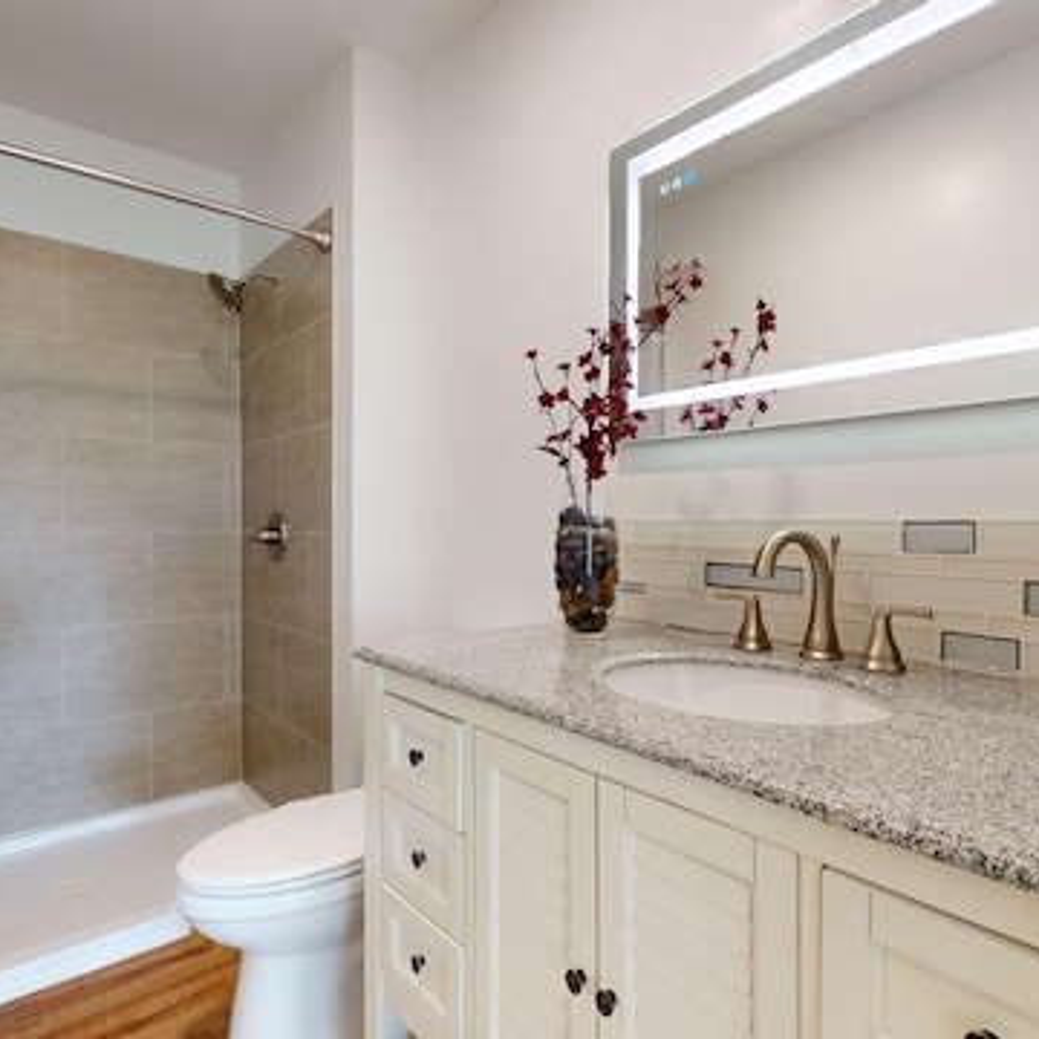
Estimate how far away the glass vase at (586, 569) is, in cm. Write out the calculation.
Edges: (578, 506), (578, 633)
Actual size ~ 23.3 cm
Size in pixels = 633 - 506 = 127 px
Focal length ~ 690 px
Depth = focal length * actual size / size in pixels = 690 * 23.3 / 127 = 126.6 cm
